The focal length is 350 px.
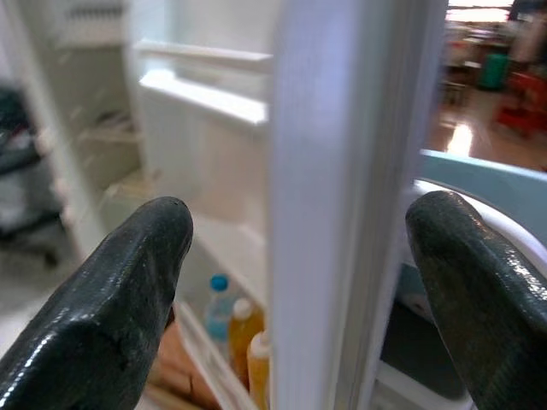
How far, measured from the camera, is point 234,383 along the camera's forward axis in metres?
0.540

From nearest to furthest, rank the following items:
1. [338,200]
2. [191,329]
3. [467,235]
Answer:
[467,235], [338,200], [191,329]

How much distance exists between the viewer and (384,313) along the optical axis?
333 millimetres

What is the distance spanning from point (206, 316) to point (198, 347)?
93 millimetres

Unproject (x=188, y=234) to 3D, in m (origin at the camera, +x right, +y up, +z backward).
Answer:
(-0.024, -0.010, -0.097)

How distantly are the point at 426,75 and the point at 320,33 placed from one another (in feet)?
0.253

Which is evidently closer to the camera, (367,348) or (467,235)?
(467,235)

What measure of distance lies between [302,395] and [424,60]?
0.363 metres

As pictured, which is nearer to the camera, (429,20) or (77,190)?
(429,20)

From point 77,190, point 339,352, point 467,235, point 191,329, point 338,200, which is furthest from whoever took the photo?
point 77,190

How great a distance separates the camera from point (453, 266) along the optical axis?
0.077m

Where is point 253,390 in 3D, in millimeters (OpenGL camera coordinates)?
(-31, -288, -523)

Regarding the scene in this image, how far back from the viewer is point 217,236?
1.626 ft

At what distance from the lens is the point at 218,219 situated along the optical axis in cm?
52.9

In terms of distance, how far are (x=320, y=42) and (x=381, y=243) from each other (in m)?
0.169

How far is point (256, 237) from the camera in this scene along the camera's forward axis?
1.547 ft

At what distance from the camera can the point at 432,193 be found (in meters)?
0.095

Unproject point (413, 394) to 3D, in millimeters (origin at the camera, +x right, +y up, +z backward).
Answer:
(216, -300, -535)

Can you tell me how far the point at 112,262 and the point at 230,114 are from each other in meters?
0.247

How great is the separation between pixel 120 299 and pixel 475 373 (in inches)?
2.81

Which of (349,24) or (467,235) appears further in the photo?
(349,24)

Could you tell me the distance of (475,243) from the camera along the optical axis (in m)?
0.072

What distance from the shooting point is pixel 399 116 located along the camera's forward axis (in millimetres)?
244
